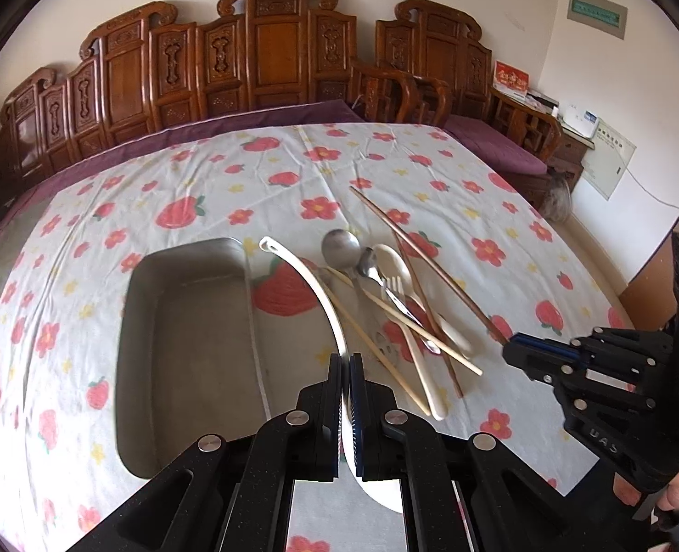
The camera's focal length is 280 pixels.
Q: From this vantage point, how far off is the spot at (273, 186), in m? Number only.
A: 0.417
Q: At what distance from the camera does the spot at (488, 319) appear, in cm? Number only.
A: 27.7
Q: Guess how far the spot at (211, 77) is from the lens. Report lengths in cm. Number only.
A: 89.6
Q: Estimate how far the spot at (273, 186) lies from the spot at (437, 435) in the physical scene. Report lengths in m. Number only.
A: 0.417
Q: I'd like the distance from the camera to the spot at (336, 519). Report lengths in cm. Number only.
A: 15.2
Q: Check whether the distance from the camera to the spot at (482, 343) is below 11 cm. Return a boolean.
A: False
